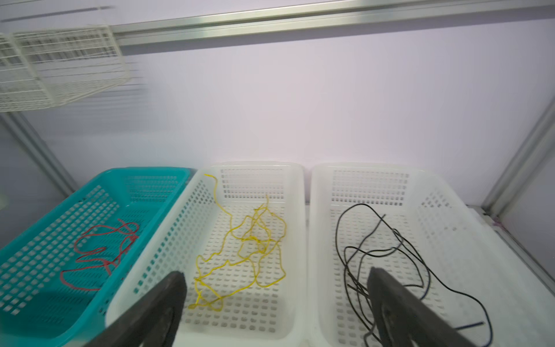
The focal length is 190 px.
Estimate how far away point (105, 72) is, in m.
0.394
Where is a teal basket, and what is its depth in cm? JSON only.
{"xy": [49, 313], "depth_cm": 35.1}
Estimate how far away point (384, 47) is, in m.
0.335
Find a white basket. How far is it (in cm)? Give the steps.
Position in the image: (263, 316)
Edges: (141, 254), (305, 255)
Span in the image = √((305 - 141)² + (255 - 254)²) = 164 px
Physical span ≈ 26.3 cm
Distance = focal length · physical span / span in the image = 190 · 26.3 / 164 = 30.5 cm
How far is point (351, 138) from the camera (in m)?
0.434
